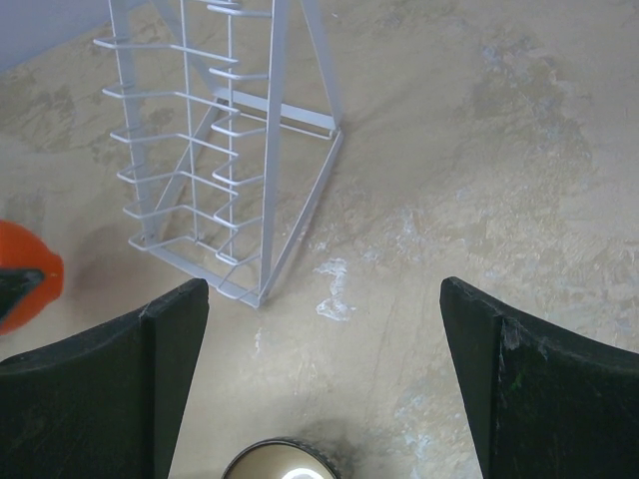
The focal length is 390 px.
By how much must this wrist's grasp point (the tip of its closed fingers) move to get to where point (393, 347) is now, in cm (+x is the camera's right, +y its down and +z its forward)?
(6.0, 7.4, 19.3)

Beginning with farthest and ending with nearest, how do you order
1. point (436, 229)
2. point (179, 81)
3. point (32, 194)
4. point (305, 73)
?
point (32, 194)
point (179, 81)
point (305, 73)
point (436, 229)

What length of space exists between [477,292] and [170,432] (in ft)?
0.339

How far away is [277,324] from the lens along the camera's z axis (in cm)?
37.8

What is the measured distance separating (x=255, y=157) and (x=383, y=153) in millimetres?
139

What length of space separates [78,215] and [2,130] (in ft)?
0.715

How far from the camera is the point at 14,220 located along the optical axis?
0.515m

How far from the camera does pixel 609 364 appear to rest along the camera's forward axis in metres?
0.063

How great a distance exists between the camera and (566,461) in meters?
0.071

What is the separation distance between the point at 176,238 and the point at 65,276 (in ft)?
0.530

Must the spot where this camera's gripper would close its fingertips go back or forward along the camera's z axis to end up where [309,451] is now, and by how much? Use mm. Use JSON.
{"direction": "forward", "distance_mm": 139}

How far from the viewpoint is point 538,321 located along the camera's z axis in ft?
0.317

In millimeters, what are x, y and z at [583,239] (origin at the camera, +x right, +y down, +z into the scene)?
(209, -4, 315)

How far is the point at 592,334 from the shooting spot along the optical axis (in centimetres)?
30.0

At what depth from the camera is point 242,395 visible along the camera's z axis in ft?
1.230

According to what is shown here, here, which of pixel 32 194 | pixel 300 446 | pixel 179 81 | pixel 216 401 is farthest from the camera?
pixel 32 194

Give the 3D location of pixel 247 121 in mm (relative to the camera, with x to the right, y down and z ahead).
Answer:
(-88, -137, 435)

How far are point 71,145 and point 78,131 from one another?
2.1 centimetres

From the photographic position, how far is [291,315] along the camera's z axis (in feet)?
1.233

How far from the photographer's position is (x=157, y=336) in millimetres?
110

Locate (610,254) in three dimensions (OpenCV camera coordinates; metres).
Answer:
(0.225, 0.008, 0.307)

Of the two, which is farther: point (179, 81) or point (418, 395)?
point (179, 81)

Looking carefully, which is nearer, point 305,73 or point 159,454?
point 159,454

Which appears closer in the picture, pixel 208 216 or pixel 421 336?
pixel 421 336

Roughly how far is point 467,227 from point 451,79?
0.147 m

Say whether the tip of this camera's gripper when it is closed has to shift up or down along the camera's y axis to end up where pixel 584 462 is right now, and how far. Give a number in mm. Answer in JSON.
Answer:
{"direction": "down", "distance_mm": 22}

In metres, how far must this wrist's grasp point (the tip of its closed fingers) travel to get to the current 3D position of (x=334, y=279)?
0.221
